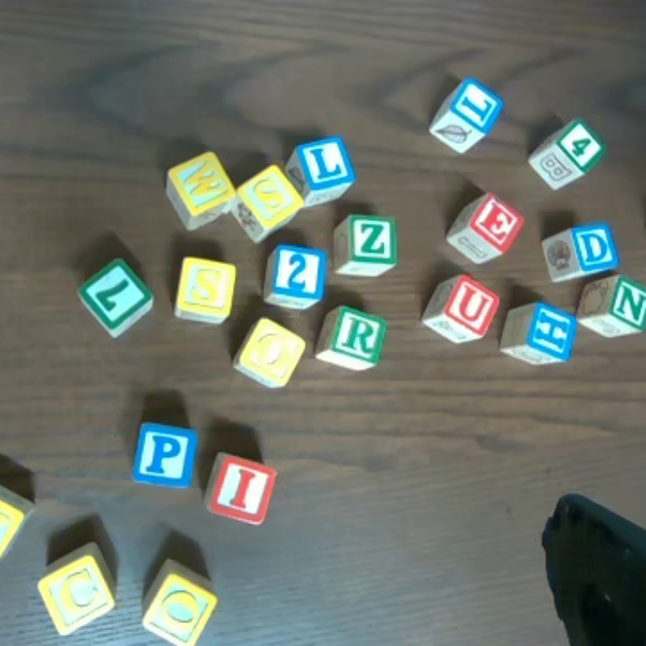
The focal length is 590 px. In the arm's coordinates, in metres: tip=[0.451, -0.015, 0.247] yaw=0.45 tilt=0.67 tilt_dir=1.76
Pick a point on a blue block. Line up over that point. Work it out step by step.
Blue block: at (167, 442)
Spot straight below the gripper: (171, 464)
Error right in the image ≈ -0.003 m
Error up in the image ≈ 0.012 m
Image right, in the arm's axes = (cos(yaw), sin(yaw)) = (cos(0.45), sin(0.45)) = (0.900, 0.435)
Image up, in the arm's axes = (-sin(yaw), cos(yaw)) = (-0.435, 0.900)
Move = error right × image right + error up × image up = -0.003 × (0.900, 0.435) + 0.012 × (-0.435, 0.900) = (-0.008, 0.009) m
Target = tip + move = (0.451, -0.015) + (-0.008, 0.009) = (0.443, -0.006) m
Distance to move = √((-0.008)² + 0.009²) = 0.012 m
Already lined up (within 0.02 m)? 0.012 < 0.02, so yes
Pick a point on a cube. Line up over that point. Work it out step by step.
Cube: at (566, 158)
Spot straight below the gripper: (171, 464)
Error right in the image ≈ 0.255 m
Error up in the image ≈ 0.202 m
Image right, in the arm's axes = (cos(yaw), sin(yaw)) = (cos(0.45), sin(0.45)) = (0.900, 0.435)
Image up, in the arm's axes = (-sin(yaw), cos(yaw)) = (-0.435, 0.900)
Move = error right × image right + error up × image up = 0.255 × (0.900, 0.435) + 0.202 × (-0.435, 0.900) = (0.142, 0.293) m
Target = tip + move = (0.451, -0.015) + (0.142, 0.293) = (0.593, 0.278) m
Distance to move = √(0.142² + 0.293²) = 0.326 m
Already lined up (within 0.02 m)? 0.326 ≥ 0.02, so no
